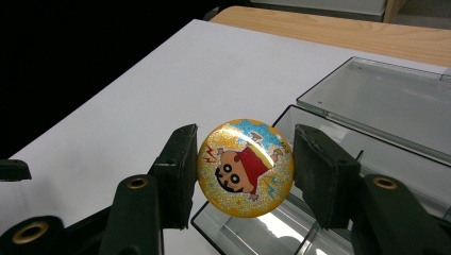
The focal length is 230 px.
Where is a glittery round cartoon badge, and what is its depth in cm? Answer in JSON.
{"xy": [245, 156], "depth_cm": 8.9}
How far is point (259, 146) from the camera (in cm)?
9.0
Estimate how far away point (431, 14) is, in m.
1.16
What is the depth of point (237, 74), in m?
0.31
